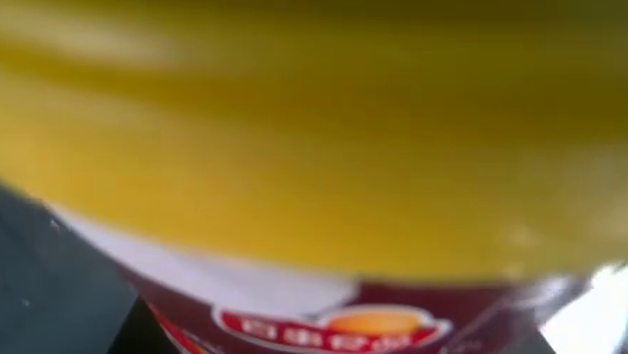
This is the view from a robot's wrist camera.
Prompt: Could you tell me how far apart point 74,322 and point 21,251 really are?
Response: Roughly 2.5 inches

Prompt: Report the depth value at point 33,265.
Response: Roughly 11.5 inches

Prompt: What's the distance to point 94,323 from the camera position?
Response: Roughly 12.1 inches

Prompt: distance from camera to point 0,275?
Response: Roughly 10.8 inches

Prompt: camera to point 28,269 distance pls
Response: Roughly 11.4 inches

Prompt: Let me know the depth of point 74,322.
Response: Roughly 12.1 inches

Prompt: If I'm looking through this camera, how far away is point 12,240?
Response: Roughly 10.6 inches

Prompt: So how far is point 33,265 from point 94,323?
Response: Roughly 2.2 inches

